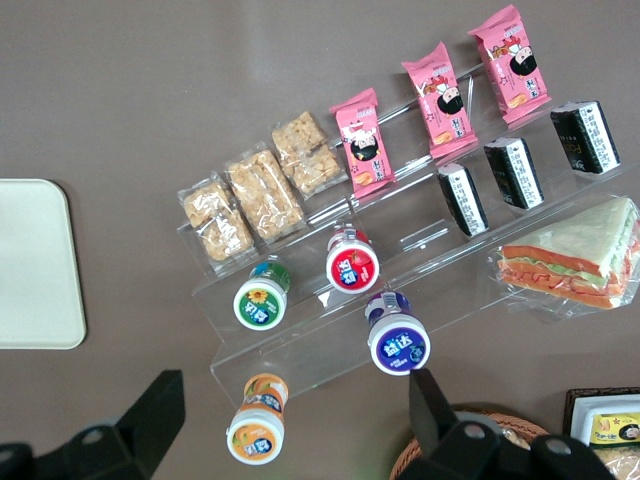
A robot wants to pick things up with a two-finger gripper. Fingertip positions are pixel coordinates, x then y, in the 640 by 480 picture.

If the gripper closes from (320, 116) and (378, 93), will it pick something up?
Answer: No

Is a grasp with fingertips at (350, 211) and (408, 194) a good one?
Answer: No

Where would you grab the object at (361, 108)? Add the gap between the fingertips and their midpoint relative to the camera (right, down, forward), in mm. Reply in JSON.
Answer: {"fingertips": [[337, 157], [389, 142]], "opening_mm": 69, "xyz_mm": [50, -117, 500]}

